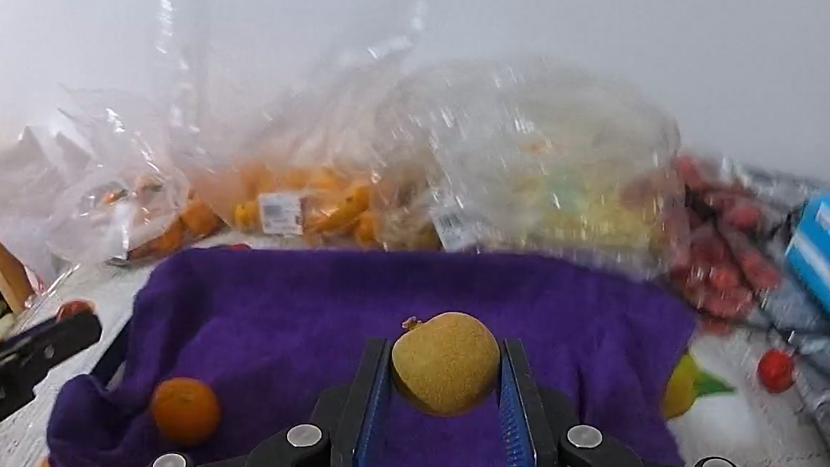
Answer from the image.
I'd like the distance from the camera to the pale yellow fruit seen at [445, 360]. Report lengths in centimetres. 10.6 centimeters.
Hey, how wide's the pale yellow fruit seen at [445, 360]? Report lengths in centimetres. 2.6 centimeters.
